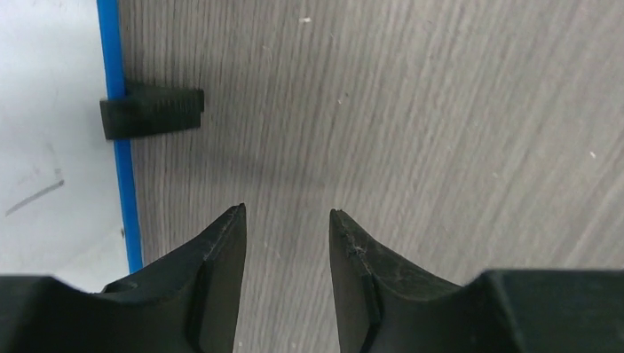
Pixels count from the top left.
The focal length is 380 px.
Estimate how far from the lens the point at (575, 74) is. [inches] Digits only.
5.8
How far off is the point at (496, 265) from the point at (445, 94), in inches? Digits only.
3.7
What distance is the point at (496, 265) from the camera at, in inches? Digits only.
7.5
The point at (191, 34) is how far from the point at (134, 277), in inches? Digits only.
3.7
